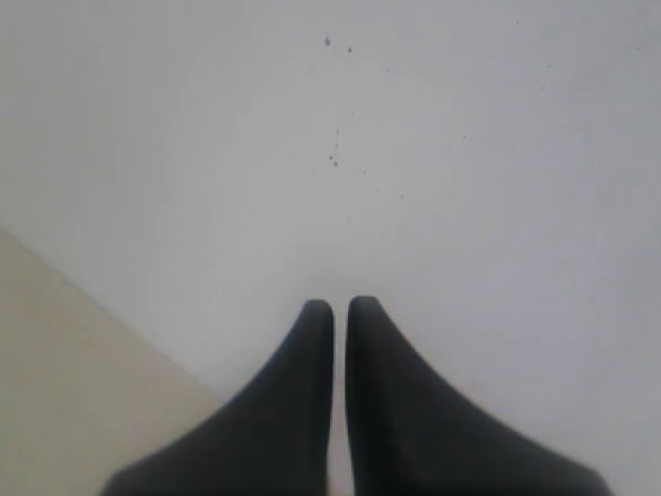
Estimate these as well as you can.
Q: Need to know the nearer one: point (x=324, y=45) or point (x=618, y=464).
A: Point (x=324, y=45)
Q: Based on this photo, what's the distance between point (x=121, y=255) and point (x=475, y=84) in inches? Round it.
A: 18 inches
Q: Guess how far point (x=475, y=84) is from the lens. (Unit: inches) Round it.
A: 26 inches
Q: How far is point (x=121, y=255) from me, looking through this camera in inches? Round it.
A: 26 inches
Q: How far into the scene is point (x=380, y=238), counting from the camera in inches? Round it.
A: 27 inches
